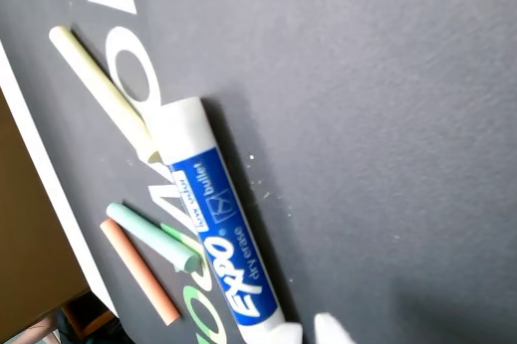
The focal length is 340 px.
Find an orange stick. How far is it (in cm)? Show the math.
Pixel: (118, 238)
Edge pixels: (105, 219), (174, 320)
Size in the image = sqrt((174 - 105)^2 + (320 - 219)^2) = 122 px
Actual size ≈ 8.0 cm
Distance = focal length * actual size / size in the image = 340 * 8.0 / 122 = 22.3 cm
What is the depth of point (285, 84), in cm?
9.1
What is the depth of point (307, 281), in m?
0.119
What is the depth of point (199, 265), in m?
0.169
